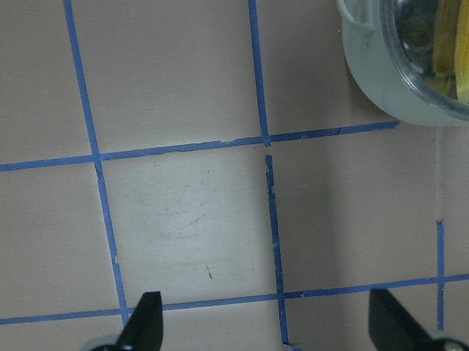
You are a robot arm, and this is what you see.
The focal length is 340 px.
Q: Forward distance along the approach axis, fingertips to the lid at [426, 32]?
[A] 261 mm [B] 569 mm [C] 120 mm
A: A
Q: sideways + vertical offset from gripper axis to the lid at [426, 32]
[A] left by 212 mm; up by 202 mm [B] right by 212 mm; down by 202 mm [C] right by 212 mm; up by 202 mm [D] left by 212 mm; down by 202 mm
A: C
